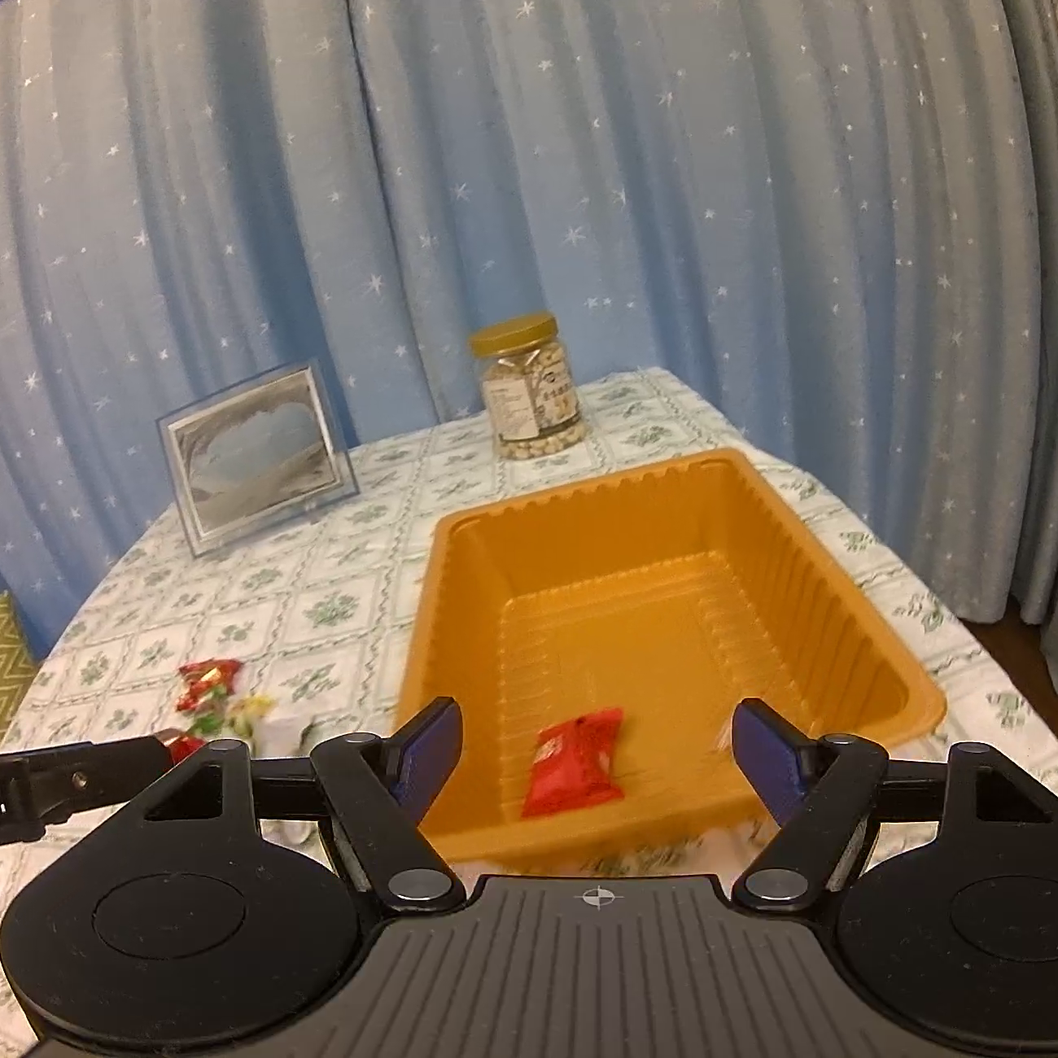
Q: The orange plastic tray at (669,592) won't move. To reach it, does the jar go up or down in the image?
A: Down.
Q: Taking the jar as the reference, is the red candy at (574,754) farther or closer from the camera's point of view?
A: Closer.
Q: Along the camera's depth axis, is the jar farther or closer than the orange plastic tray at (669,592)?
A: Farther.
Q: Does the jar measure over 5.5 inches across?
A: No.
Q: which way does the red candy move in the image to get to the jar, up or down?
A: Up.
